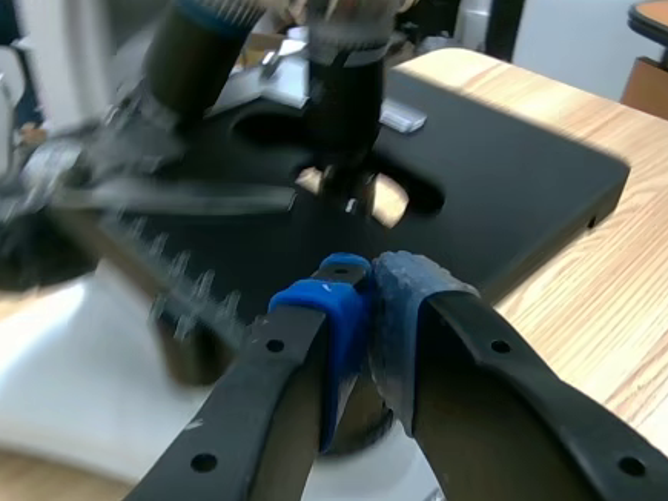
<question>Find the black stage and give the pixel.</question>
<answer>column 498, row 192</answer>
